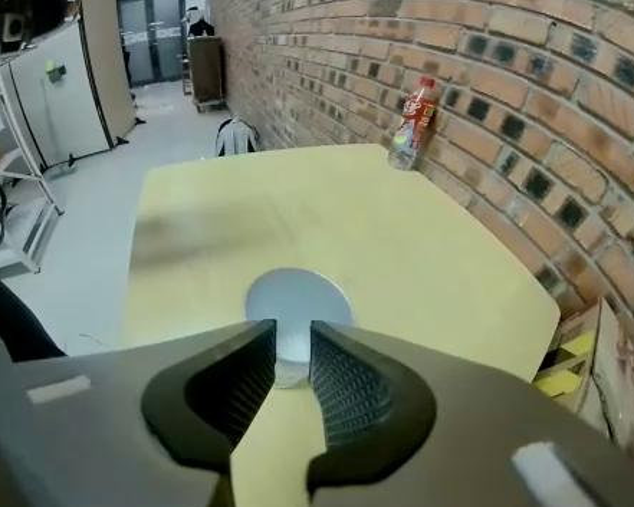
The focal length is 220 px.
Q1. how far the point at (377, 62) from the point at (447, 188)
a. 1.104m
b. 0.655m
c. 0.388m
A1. c

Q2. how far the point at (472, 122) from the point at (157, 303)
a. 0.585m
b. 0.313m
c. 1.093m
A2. a

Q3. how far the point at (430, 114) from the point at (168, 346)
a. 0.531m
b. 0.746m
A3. a

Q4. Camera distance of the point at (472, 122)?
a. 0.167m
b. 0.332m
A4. b

